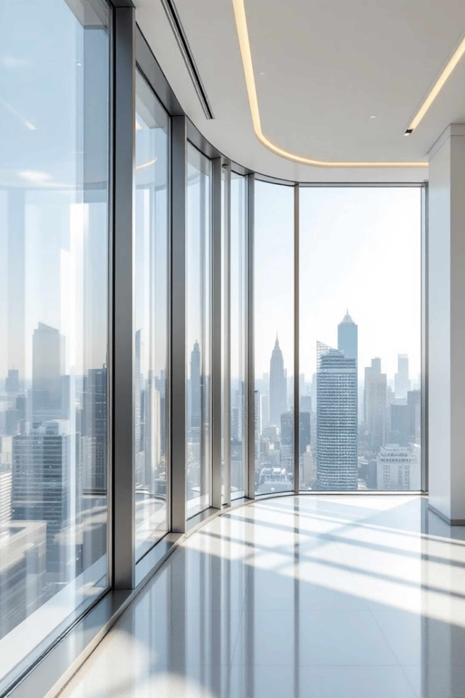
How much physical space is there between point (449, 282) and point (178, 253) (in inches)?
106

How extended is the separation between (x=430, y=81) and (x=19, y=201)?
387cm

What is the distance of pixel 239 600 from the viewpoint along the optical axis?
166 inches

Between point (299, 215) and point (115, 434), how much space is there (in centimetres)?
489

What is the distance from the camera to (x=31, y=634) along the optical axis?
9.54ft

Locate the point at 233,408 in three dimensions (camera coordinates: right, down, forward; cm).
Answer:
(1, 69, 751)

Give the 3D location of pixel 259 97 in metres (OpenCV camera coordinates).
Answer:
(0.23, -2.16, 5.59)

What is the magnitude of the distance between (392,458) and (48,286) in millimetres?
6077

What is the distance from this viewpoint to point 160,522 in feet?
17.8

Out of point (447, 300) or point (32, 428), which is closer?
point (32, 428)

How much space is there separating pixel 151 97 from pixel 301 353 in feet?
13.0

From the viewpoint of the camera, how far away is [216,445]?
273 inches

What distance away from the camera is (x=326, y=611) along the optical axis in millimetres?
4027

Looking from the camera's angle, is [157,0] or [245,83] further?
[245,83]

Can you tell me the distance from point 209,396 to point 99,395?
9.76ft

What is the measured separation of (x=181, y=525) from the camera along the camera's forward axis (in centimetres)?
572

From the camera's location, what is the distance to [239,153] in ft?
22.9

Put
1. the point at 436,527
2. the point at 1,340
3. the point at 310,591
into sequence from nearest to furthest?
1. the point at 1,340
2. the point at 310,591
3. the point at 436,527

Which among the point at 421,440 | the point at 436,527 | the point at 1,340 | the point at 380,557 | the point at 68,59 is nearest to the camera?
the point at 1,340

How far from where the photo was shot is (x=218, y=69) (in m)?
4.97

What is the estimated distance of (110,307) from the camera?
4.13m

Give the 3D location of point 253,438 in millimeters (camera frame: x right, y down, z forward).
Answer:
(250, 1073, 7797)

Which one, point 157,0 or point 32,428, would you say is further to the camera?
point 157,0
